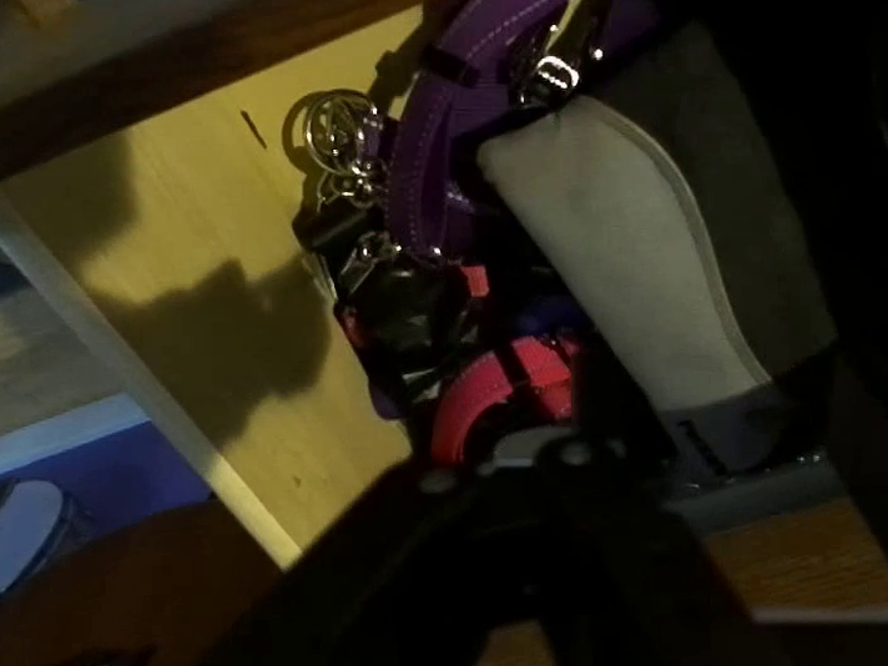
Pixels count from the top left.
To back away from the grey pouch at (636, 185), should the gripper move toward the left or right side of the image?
left

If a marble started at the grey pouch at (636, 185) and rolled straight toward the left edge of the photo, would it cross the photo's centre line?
yes

